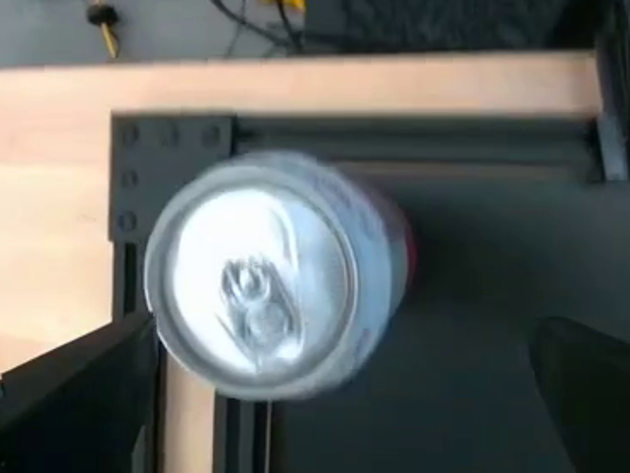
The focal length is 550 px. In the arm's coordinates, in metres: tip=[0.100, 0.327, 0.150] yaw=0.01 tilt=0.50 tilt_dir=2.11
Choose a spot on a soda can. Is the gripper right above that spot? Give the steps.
Soda can: at (280, 252)
Where the gripper would land: (361, 335)
Gap right in the picture ≈ -0.018 m
Gap up in the picture ≈ 0.019 m
Picture right, in the arm's axes = (cos(yaw), sin(yaw)) = (cos(0.01), sin(0.01)) = (1.000, 0.010)
Picture up, in the arm's axes = (-sin(yaw), cos(yaw)) = (-0.010, 1.000)
Move = gap right × picture right + gap up × picture up = -0.018 × (1.000, 0.010) + 0.019 × (-0.010, 1.000) = (-0.018, 0.019) m
Goal = tip + move = (0.100, 0.327) + (-0.018, 0.019) = (0.082, 0.346) m
Distance to move = √((-0.018)² + 0.019²) = 0.026 m
Lined up (within 0.02 m)? 0.026 ≥ 0.02, so no
